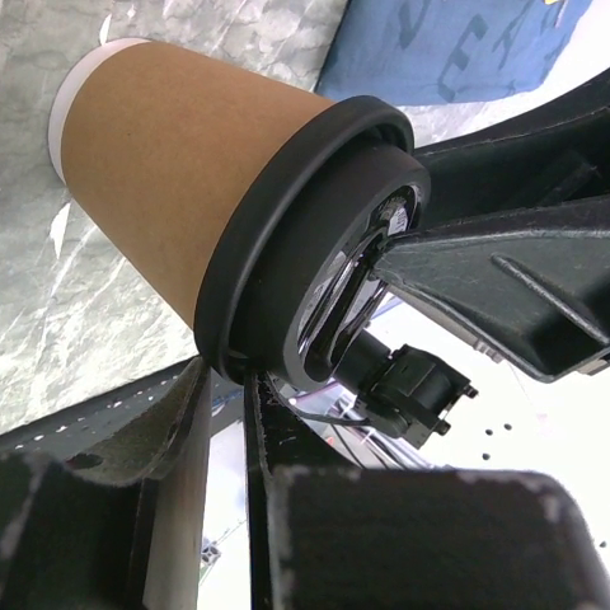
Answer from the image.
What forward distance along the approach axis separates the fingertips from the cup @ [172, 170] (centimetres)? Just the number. 2
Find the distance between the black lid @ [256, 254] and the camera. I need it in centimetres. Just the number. 10
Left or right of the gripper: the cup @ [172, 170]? left
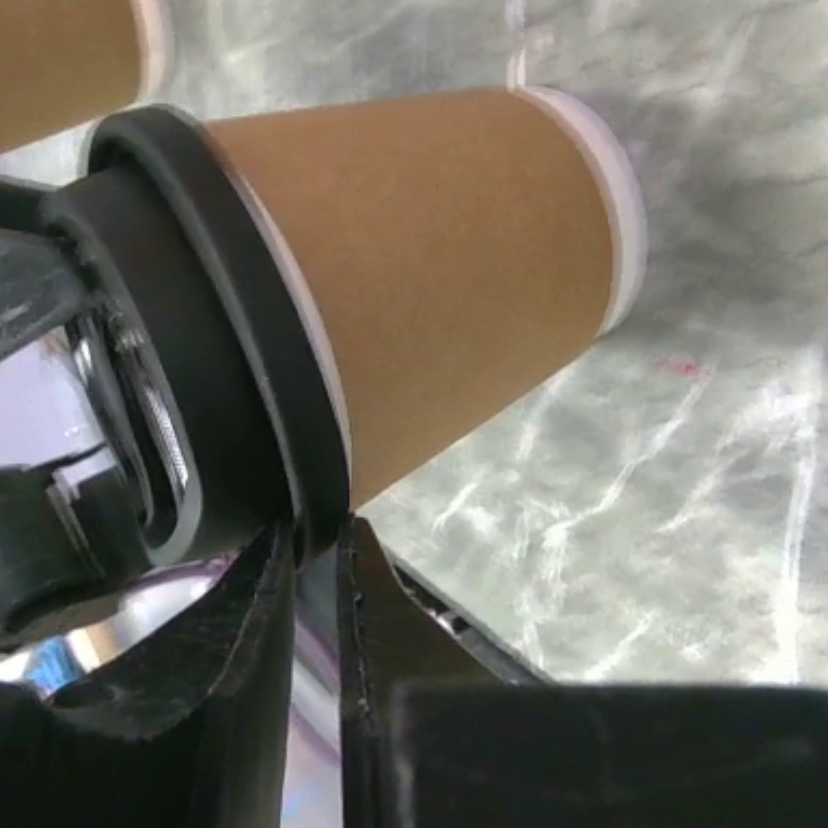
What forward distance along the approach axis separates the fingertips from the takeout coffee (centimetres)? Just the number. 3
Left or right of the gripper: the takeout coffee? right
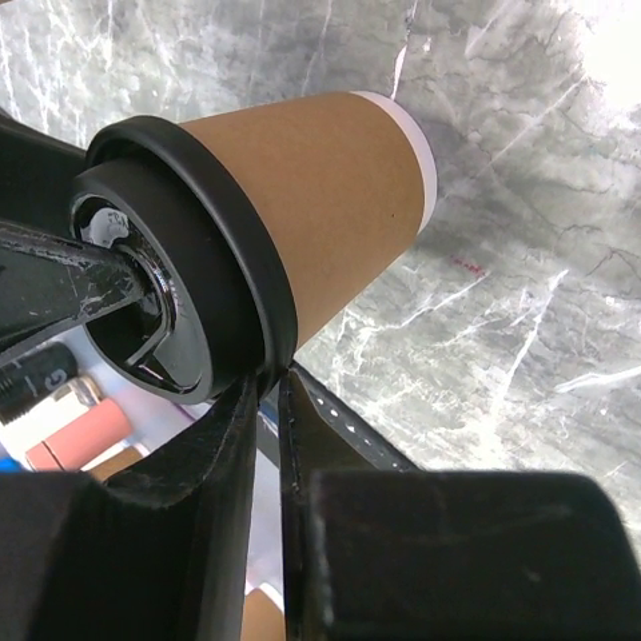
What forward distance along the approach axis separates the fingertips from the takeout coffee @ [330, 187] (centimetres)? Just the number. 4
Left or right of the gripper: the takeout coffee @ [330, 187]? right
